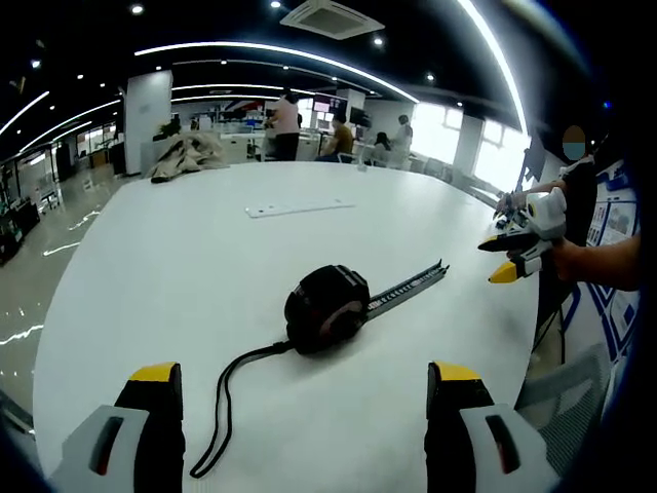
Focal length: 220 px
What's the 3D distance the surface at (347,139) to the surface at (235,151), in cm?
172.2 cm
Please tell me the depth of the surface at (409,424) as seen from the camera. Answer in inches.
6.0 in
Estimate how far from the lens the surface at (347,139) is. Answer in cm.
302.0 cm
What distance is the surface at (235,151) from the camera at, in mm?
2755 mm
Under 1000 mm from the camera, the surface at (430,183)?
Nope
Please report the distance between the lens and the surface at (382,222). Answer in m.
0.534 m
